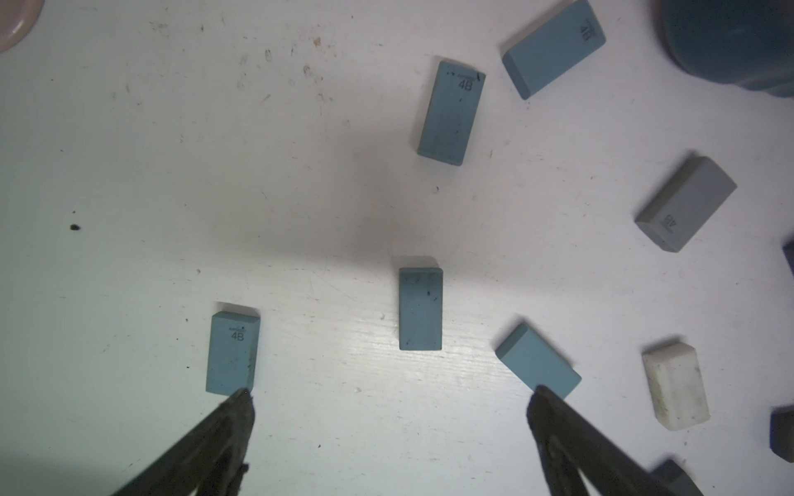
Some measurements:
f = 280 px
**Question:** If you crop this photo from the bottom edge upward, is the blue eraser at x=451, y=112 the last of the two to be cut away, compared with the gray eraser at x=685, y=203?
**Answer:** yes

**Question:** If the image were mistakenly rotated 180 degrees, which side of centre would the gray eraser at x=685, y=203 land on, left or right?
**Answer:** left

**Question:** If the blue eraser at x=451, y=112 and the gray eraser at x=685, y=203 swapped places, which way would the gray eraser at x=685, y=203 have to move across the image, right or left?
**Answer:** left

